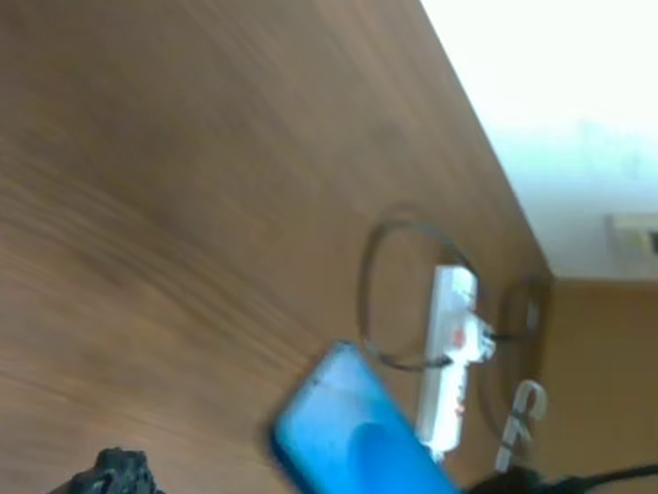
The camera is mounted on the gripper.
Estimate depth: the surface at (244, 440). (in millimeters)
420

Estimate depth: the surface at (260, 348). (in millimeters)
433

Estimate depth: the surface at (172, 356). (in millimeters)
369

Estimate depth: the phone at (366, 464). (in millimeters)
200

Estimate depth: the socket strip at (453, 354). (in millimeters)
627

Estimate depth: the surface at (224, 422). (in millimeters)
404

